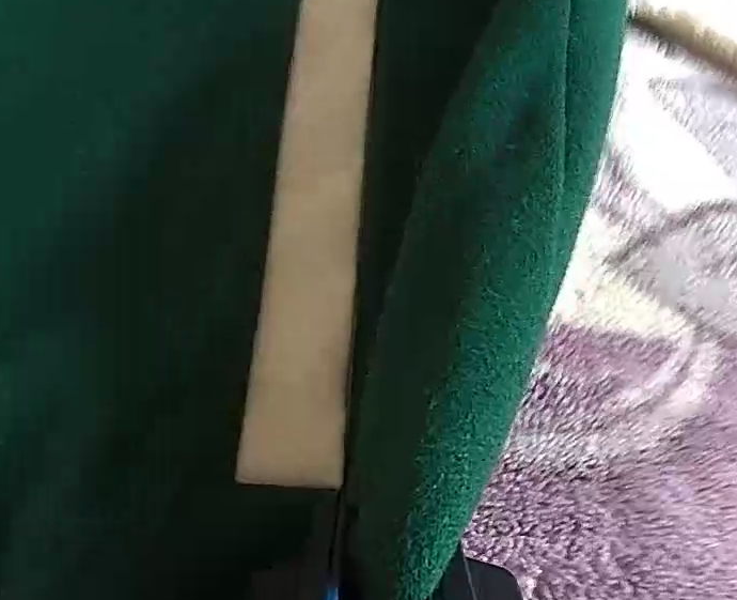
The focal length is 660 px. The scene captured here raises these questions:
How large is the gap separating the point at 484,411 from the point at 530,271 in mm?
25

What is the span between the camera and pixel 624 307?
0.632 feet

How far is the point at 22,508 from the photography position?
0.129 metres

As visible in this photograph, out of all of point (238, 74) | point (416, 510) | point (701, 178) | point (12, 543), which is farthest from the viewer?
point (701, 178)

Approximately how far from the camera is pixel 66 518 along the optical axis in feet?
0.422

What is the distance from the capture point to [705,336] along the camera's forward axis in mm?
193

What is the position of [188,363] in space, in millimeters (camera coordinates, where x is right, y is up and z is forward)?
(-39, -13, 137)

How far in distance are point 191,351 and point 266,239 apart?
0.096 feet

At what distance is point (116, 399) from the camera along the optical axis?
136mm

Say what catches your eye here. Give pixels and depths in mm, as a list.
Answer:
- fluffy bed blanket (720, 363): 192 mm
- green varsity jacket (28, 212): 145 mm

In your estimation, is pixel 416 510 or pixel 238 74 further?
pixel 238 74

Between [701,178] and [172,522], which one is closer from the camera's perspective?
[172,522]

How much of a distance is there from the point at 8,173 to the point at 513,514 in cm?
16.5

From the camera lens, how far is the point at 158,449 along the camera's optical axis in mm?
133

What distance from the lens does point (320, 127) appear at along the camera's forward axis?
0.492 ft

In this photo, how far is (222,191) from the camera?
14.6 centimetres

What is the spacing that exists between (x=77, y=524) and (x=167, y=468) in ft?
0.083

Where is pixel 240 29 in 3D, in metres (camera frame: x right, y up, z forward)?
(-0.033, 0.070, 0.158)
